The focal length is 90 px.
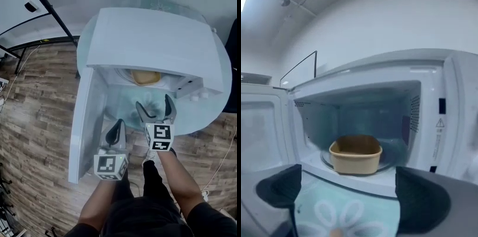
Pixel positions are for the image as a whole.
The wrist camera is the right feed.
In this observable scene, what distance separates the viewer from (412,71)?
0.12 m

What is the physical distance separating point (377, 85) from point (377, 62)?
36mm

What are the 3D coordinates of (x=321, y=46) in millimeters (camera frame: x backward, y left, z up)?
(-1039, 527, 1095)

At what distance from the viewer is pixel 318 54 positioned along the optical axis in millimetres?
1064

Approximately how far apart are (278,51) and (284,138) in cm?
342.7

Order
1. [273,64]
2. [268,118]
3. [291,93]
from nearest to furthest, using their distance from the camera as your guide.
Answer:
[268,118] → [291,93] → [273,64]

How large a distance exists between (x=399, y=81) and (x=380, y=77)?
0.03 metres

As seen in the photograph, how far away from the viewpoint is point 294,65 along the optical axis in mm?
1356

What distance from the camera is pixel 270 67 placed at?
1559 millimetres

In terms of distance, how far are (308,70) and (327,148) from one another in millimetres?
1076

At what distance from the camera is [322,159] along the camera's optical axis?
22.6cm

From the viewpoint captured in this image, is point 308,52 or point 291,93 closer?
point 291,93

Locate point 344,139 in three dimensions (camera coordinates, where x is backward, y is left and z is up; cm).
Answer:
(-29.3, 4.9, -7.2)

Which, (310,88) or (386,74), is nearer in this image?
(386,74)

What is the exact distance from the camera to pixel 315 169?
7.59 inches

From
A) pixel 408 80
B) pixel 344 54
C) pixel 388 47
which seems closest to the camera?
pixel 408 80

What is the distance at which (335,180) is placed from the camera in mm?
175

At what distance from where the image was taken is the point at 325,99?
0.24 m

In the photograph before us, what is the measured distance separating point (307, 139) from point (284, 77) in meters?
1.79

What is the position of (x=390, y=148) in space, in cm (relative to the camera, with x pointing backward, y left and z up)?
(-31.1, -11.6, -10.8)

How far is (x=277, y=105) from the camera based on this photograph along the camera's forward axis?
0.16 metres

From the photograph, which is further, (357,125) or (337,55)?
(337,55)

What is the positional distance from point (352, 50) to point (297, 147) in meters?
1.07
